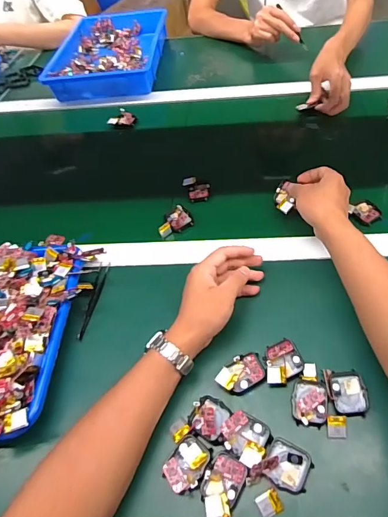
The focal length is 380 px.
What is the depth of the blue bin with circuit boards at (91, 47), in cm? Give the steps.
Edge pixels: (46, 65), (162, 54)
Physical size ≈ 29.4 cm
Size in the image = √((162 − 46)² + (65 − 54)²) = 117 px
Depth = focal length × physical size / size in the image = 380 × 29.4 / 117 = 95.5 cm
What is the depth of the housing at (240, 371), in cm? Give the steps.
Edge pixels: (220, 386), (260, 358)
Physical size ≈ 5.7 cm
Size in the image = √((260 − 220)² + (386 − 358)²) = 49 px
Depth = focal length × physical size / size in the image = 380 × 5.7 / 49 = 44.2 cm
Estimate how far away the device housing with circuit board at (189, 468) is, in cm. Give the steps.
Edge pixels: (204, 441), (170, 487)
Physical size ≈ 5.9 cm
Size in the image = √((204 − 170)² + (487 − 441)²) = 57 px
Depth = focal length × physical size / size in the image = 380 × 5.9 / 57 = 39.3 cm
